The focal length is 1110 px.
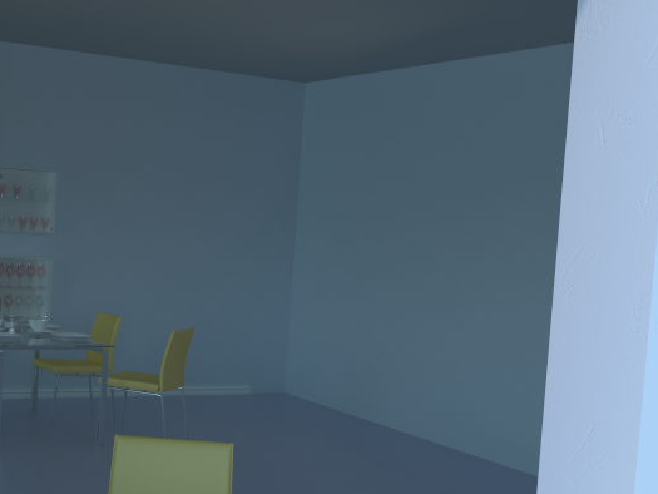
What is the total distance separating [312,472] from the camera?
6.10 meters

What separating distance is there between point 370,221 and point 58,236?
2.25 metres

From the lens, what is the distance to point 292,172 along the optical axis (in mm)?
8959

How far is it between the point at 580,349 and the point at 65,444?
16.1ft

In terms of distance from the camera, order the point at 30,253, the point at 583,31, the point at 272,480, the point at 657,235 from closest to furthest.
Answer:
the point at 657,235
the point at 583,31
the point at 272,480
the point at 30,253

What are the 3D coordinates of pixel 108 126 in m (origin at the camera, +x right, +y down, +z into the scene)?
(-1.61, -0.89, 8.04)

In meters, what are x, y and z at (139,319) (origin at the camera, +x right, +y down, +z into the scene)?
(-1.42, 0.54, 8.25)

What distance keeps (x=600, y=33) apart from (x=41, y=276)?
20.6ft

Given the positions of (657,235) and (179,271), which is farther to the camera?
(179,271)

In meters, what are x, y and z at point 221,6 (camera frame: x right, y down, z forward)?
(-0.59, -1.30, 6.06)

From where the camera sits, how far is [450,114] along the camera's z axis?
24.5 ft

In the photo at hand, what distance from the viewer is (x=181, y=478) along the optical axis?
3.12m

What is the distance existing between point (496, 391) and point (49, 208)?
3.28 metres

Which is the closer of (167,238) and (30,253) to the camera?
(30,253)

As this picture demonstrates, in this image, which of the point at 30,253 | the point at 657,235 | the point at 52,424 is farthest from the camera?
the point at 30,253

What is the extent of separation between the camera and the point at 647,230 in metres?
1.78

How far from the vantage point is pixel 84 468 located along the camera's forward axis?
18.8 feet

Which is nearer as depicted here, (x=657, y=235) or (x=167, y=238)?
(x=657, y=235)

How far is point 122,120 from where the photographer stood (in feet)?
26.6

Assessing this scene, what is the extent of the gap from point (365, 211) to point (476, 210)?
125 cm

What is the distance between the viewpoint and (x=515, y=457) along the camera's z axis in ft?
21.8

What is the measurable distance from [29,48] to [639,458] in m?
6.67

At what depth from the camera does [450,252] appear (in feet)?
23.9
